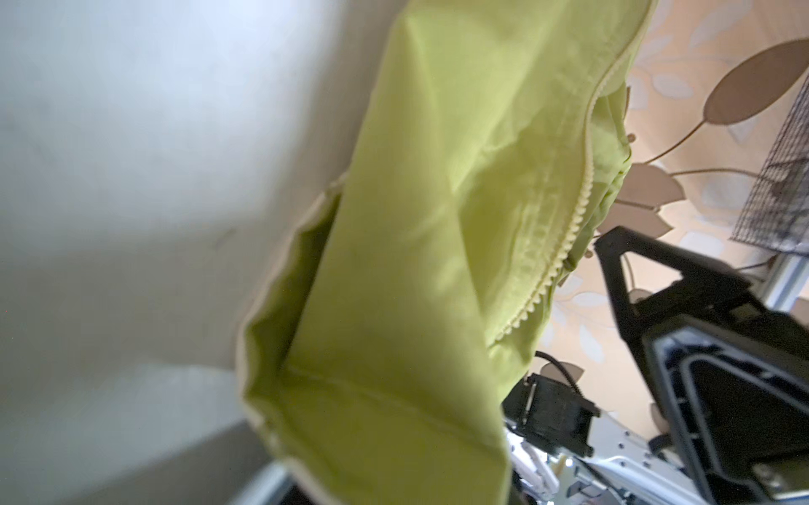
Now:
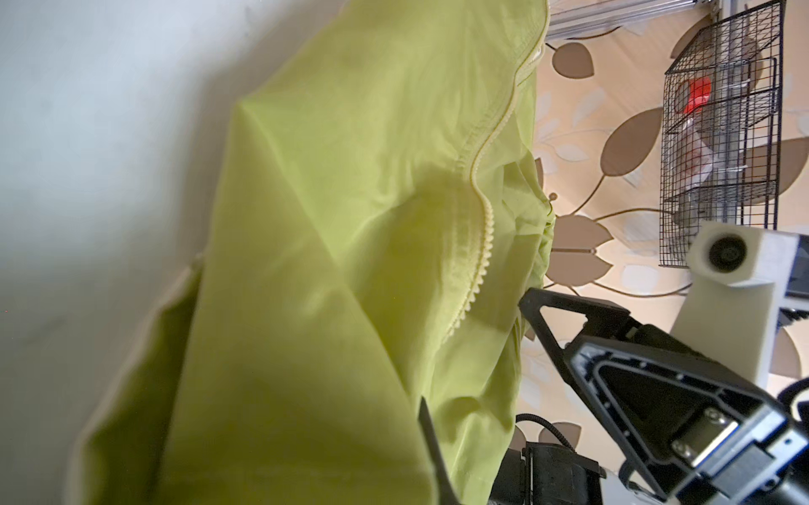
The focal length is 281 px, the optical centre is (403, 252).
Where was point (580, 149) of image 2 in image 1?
[685, 82]
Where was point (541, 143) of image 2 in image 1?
[638, 67]
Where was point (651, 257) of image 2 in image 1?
[724, 228]
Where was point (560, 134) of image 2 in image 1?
[666, 58]
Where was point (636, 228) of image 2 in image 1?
[718, 192]
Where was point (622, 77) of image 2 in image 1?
out of view
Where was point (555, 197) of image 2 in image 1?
[633, 139]
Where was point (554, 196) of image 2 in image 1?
[632, 137]
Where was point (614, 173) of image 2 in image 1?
[718, 120]
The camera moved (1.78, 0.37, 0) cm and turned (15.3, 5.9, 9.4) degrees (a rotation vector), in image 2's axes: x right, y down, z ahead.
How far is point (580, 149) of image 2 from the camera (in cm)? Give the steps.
Same point in image 1: (685, 82)
Lens distortion: small, but non-square pixels can throw off triangulation
Depth ≈ 63.4 cm
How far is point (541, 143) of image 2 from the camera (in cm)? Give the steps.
Same point in image 1: (638, 67)
Lens distortion: small, but non-square pixels can throw off triangulation
Depth ≈ 66.5 cm
